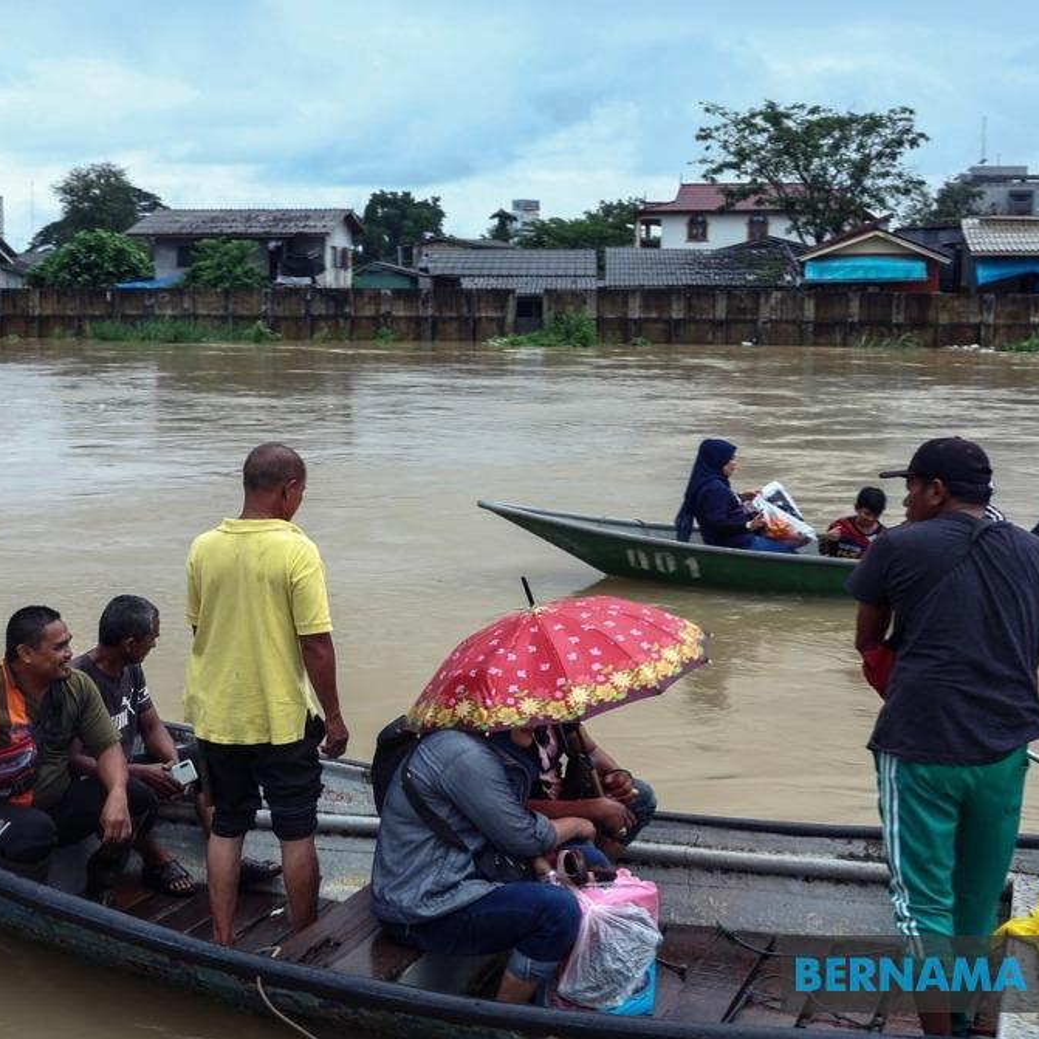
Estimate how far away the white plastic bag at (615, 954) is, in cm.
367.8
